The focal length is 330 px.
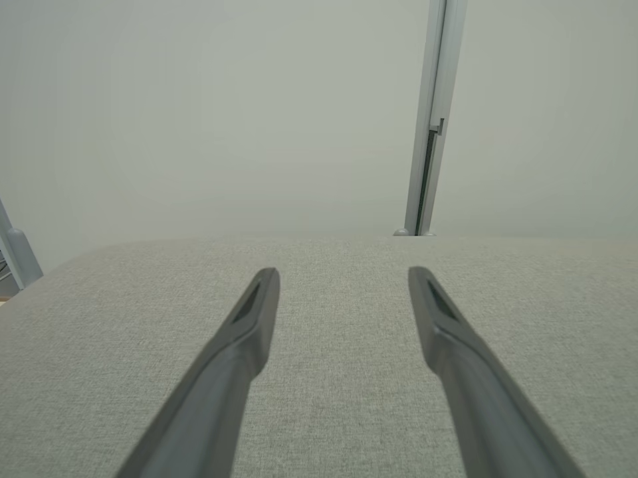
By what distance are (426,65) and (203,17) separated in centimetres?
44.2

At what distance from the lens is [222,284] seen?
36.1cm

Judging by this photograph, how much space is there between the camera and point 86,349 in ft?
0.928

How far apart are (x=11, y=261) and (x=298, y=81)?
0.874m

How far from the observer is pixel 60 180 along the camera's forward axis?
80.4 cm

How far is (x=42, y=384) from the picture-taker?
0.825 ft

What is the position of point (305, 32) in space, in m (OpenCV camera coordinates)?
(-0.026, -0.400, 0.650)

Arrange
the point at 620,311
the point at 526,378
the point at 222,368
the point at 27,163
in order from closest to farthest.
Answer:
the point at 222,368 → the point at 526,378 → the point at 620,311 → the point at 27,163

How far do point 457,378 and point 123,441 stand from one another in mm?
228

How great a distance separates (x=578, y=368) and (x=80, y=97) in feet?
3.093

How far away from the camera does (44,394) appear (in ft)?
0.795

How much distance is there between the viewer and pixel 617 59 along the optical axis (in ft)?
1.985

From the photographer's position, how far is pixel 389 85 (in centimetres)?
68.0

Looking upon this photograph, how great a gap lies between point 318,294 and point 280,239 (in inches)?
6.48

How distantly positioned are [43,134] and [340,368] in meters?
0.866

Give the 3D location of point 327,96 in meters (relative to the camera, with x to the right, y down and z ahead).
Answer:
(0.020, -0.298, 0.696)

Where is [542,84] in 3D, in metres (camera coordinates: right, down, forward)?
(0.464, -0.324, 0.640)

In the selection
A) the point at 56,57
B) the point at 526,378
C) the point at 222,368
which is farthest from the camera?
the point at 56,57

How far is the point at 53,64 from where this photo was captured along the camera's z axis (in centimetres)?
69.5

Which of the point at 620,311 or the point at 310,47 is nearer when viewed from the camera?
the point at 620,311

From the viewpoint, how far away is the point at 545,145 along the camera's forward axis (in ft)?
2.264

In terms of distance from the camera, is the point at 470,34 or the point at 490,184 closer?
the point at 470,34
